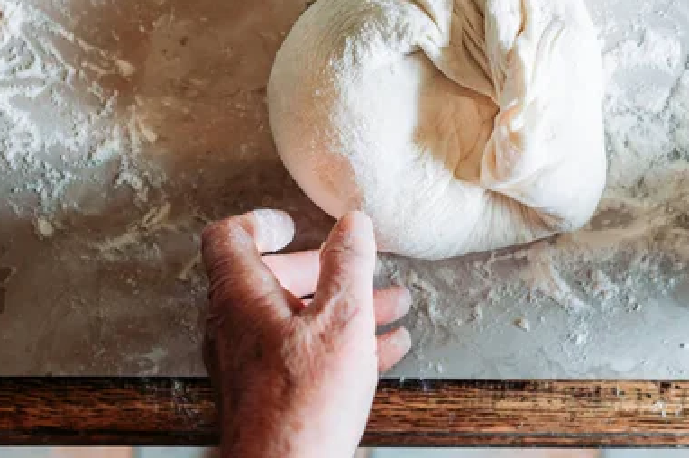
> I'm trying to tell which is farther from the camera, the kneaded bread dough at (446,94) or the spot at (264,330).
kneaded bread dough at (446,94)
> Quick one: depth of the spot at (682,242)? Give it in millimetres.
683
> What's the depth of the spot at (410,109) in this frame? Give it in millimetres.
614
> Estimate the distance between the camera and the spot at (17,264). Give it in millimetres.
682
> How far would I have to move to get from the kneaded bread dough at (446,94) to the spot at (682,242) in a straight line? Give it in millimetres.
159
